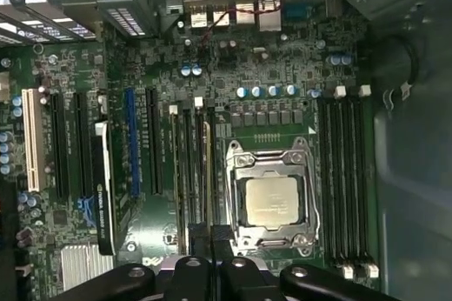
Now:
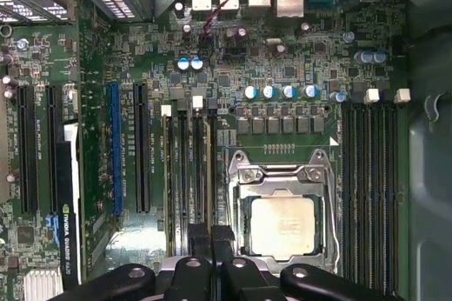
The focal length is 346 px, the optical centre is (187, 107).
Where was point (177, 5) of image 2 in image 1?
[179, 23]
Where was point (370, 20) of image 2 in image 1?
[338, 29]
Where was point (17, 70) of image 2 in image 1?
[49, 80]
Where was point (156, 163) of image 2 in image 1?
[166, 154]
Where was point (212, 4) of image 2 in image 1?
[207, 22]
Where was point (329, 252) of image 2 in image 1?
[312, 222]
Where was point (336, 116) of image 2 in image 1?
[313, 109]
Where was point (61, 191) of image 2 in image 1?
[95, 174]
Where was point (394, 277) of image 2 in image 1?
[365, 240]
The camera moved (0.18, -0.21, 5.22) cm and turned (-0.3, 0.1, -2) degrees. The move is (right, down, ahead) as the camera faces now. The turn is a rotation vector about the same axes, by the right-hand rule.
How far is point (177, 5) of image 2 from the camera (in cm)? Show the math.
Same point in image 1: (179, 23)
Lens distortion: small
Without the rotation = (179, 23) rotated by (0.3, -0.1, 2) degrees = (181, 21)
Shift in y = 21 - 5 = 16 px
Pixels from centre = 21 - 107 = -86 px
Depth = (focal length * move down - pixels from centre * move ahead) / shift = (346 * (-0.21) - (-86) * 5.22) / 16 = (-72.66 - (-448.92)) / 16 = 376.26 / 16 = 23.5 cm
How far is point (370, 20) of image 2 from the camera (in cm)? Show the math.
Same point in image 1: (338, 29)
Lens distortion: small
Without the rotation = (338, 29) rotated by (0.3, -0.1, 2) degrees = (340, 32)
Shift in x = 340 - 370 = -30 px
Pixels from centre = 340 - 187 = 153 px
Depth = (focal length * move right - pixels from centre * move ahead) / shift = (346 * 0.18 - 153 * 5.22) / (-30) = (62.28 - 798.66) / (-30) = -736.38 / (-30) = 24.5 cm
